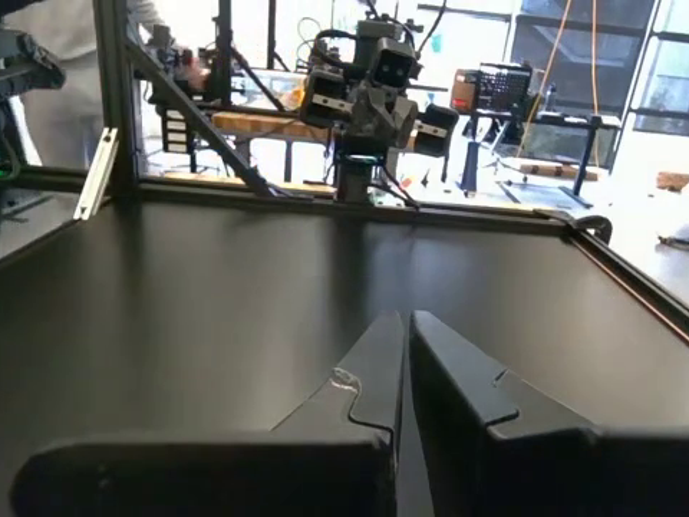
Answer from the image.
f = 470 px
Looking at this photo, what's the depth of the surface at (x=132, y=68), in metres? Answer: around 0.693 meters
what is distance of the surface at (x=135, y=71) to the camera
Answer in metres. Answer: around 0.714 meters
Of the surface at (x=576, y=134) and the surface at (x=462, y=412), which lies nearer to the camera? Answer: the surface at (x=462, y=412)
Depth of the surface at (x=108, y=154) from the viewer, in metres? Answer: around 0.676 meters
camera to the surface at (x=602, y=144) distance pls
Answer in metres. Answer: around 3.438 meters
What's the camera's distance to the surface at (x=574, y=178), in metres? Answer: around 3.392 meters
